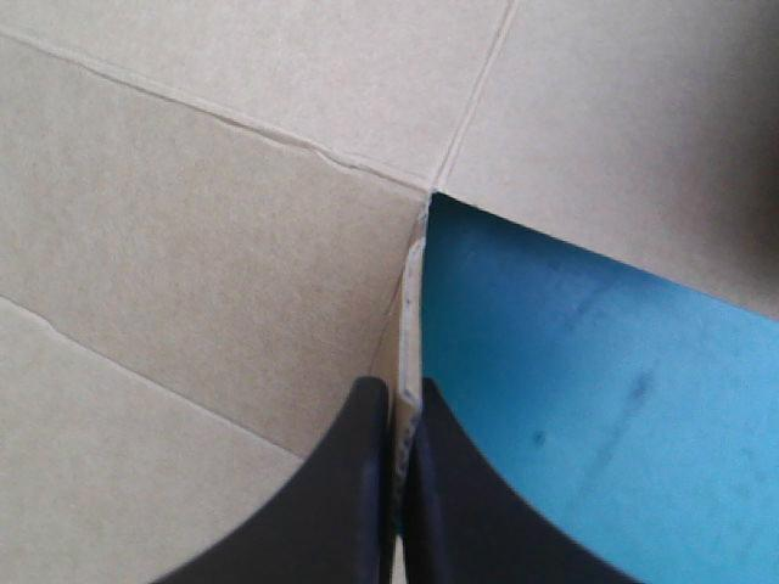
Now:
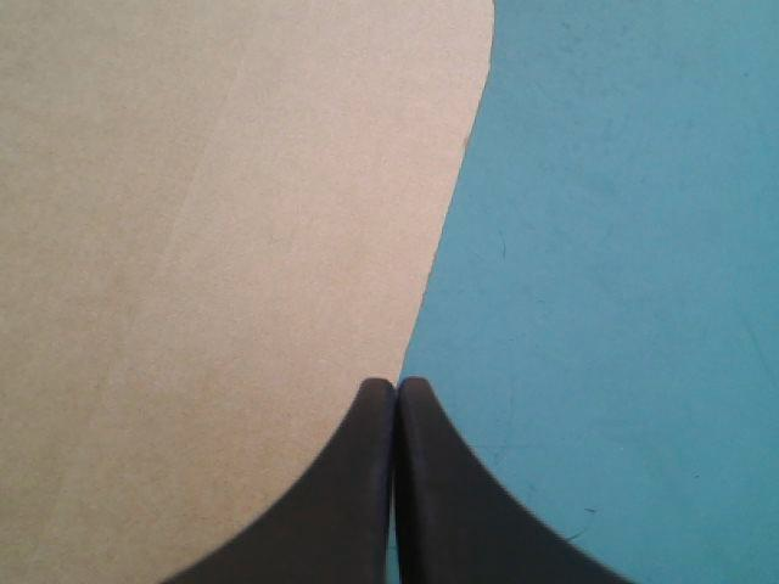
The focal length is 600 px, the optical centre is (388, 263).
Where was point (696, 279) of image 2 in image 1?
out of view
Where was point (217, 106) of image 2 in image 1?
hidden
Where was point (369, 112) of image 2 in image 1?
hidden
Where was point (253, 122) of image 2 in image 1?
hidden
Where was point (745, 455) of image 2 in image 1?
out of view
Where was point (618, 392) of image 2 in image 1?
out of view
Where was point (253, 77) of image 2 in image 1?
hidden
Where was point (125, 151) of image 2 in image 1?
[197, 531]
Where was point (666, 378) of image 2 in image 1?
out of view
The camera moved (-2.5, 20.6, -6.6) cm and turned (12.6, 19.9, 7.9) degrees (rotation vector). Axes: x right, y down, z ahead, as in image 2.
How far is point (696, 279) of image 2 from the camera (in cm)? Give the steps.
In image 1: out of view, so can't triangulate
Estimated depth ≈ 26.5 cm
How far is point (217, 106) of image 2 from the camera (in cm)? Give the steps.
In image 1: hidden, so can't triangulate
Estimated depth ≈ 24.5 cm
